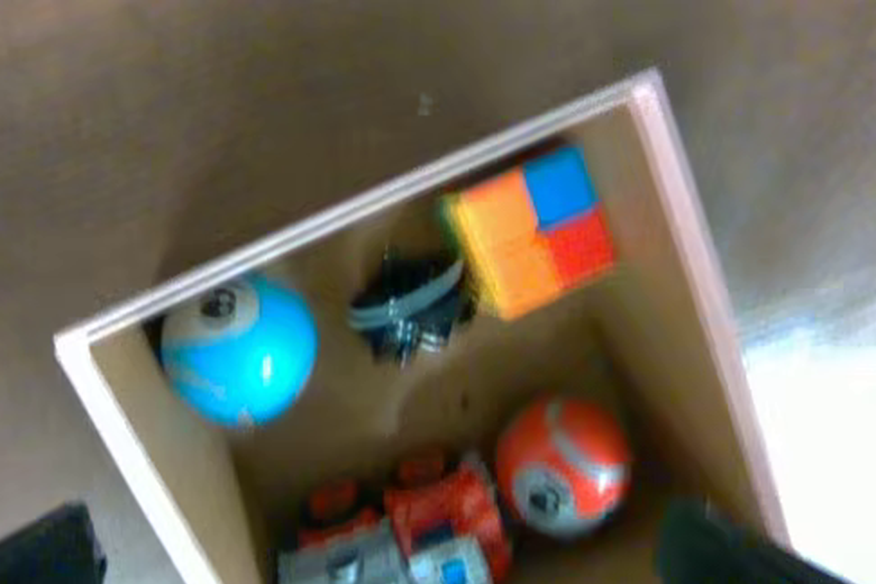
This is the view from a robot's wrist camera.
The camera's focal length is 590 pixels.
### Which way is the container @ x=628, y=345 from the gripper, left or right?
right

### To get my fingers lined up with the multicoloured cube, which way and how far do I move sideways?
right by 2.1 inches

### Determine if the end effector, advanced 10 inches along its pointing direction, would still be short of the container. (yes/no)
no

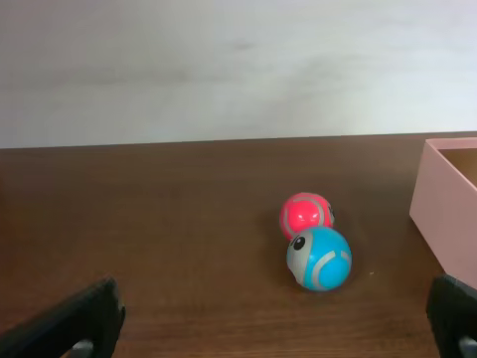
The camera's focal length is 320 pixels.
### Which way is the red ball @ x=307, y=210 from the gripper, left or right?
right

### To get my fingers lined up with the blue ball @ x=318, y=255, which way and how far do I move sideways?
right by 1.4 inches

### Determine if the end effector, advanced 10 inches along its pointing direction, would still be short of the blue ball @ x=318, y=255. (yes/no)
no

